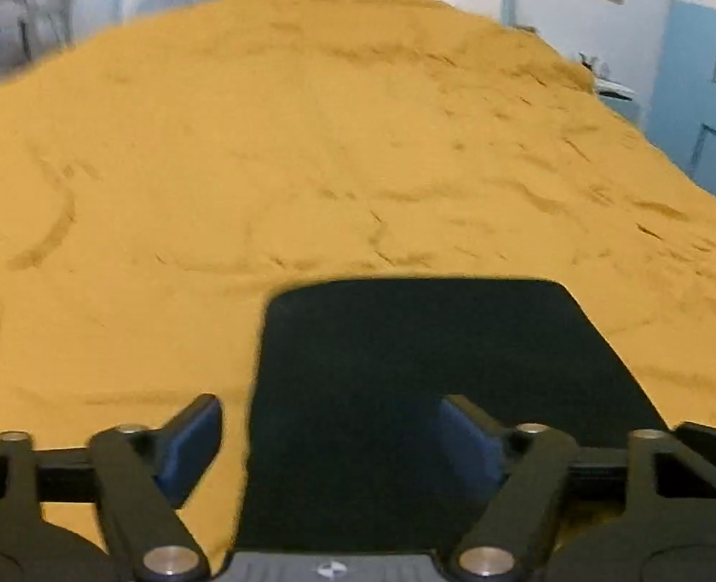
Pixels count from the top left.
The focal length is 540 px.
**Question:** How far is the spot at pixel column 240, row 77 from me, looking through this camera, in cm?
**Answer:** About 109.3 cm from the camera.

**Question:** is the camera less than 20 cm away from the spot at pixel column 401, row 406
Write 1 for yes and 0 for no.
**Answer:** 0

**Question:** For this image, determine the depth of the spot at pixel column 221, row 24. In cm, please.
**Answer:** Close to 133.8 cm.

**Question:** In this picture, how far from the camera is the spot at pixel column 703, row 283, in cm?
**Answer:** Somewhere near 47.8 cm.

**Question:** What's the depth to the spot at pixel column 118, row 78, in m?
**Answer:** 1.017 m or so.

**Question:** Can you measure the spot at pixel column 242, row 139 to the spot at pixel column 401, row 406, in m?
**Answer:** 0.583 m

